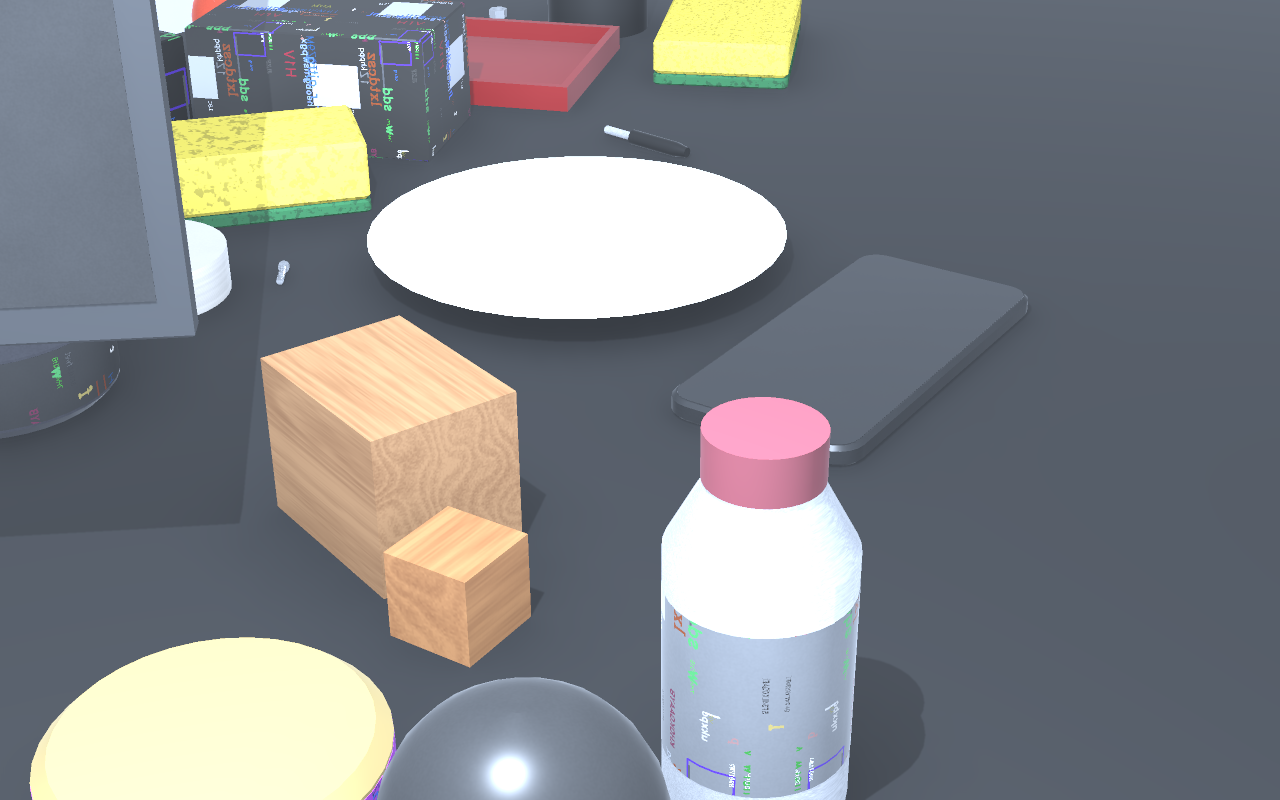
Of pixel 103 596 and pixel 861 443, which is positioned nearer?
pixel 103 596

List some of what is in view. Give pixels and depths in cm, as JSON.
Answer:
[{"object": "box", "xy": [339, 64], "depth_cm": 84.9}, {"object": "sponge", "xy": [272, 166], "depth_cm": 78.4}]

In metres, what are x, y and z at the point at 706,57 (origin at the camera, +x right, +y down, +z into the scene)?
(0.036, -0.184, 0.955)

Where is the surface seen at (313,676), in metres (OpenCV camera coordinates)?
(-0.081, 0.069, 0.442)

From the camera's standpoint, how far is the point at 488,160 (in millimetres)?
864

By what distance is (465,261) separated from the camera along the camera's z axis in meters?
0.746

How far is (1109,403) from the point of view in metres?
0.641

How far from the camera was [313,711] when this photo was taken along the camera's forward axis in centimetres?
43.0

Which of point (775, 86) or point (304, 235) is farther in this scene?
point (775, 86)

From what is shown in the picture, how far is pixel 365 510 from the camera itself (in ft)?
1.722

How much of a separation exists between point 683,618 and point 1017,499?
201 millimetres

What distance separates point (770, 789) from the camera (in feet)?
1.412

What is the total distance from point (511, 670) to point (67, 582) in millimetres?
146

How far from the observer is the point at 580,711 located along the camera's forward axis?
0.383 m

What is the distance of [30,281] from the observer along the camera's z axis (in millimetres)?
476

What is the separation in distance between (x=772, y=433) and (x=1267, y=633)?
0.196m

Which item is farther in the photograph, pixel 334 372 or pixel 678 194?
pixel 678 194

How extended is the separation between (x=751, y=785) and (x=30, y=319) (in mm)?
230
